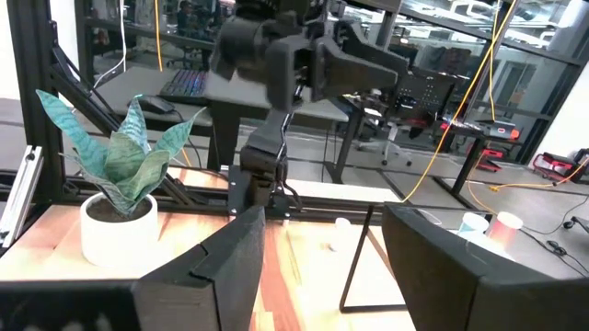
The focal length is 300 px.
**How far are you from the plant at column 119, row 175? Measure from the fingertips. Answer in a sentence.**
From the fingertips, the distance to the plant at column 119, row 175 comes to 36.5 cm.

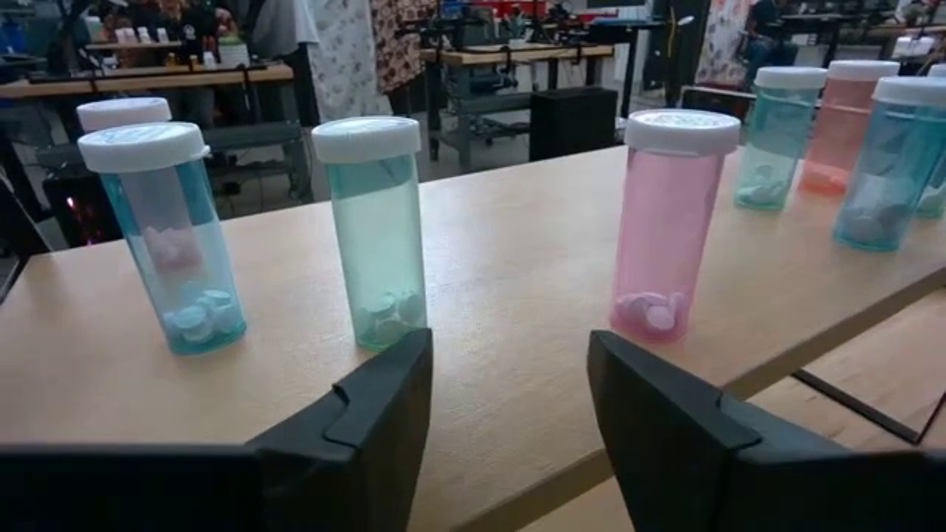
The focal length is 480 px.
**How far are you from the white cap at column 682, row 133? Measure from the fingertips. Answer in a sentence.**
From the fingertips, the distance to the white cap at column 682, row 133 comes to 6.7 cm.

